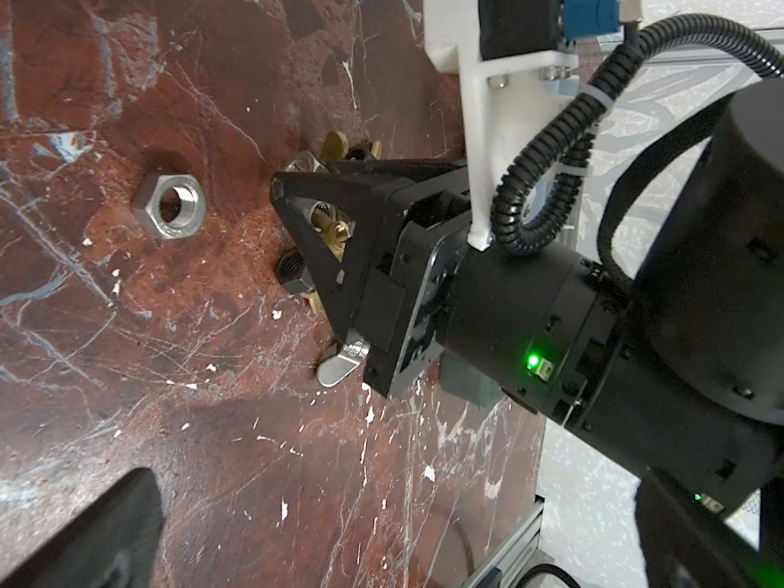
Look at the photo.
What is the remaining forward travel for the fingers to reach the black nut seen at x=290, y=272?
0.146 m

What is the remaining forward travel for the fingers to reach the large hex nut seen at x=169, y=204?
0.116 m

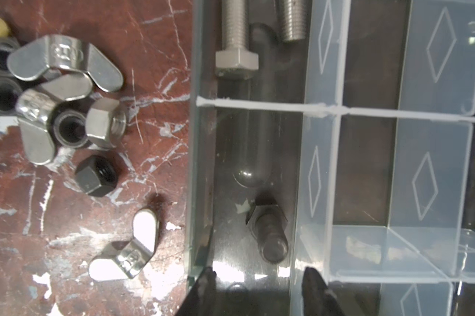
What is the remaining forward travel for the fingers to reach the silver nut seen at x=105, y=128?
0.059 m

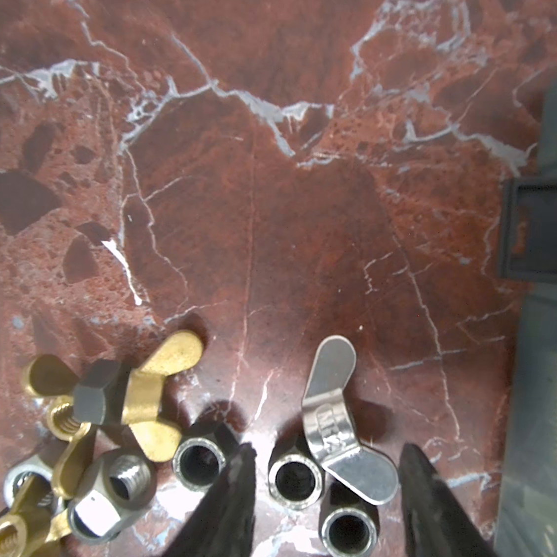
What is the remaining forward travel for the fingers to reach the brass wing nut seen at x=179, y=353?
0.036 m

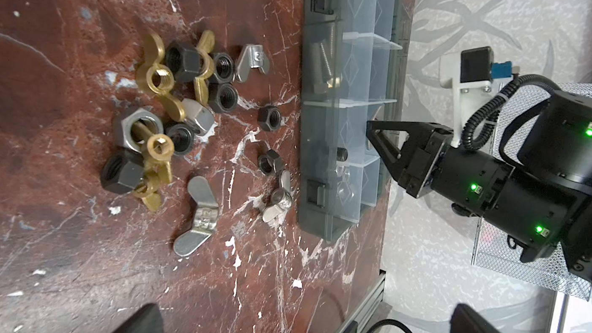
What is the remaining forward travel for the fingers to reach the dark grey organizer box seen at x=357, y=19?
0.300 m

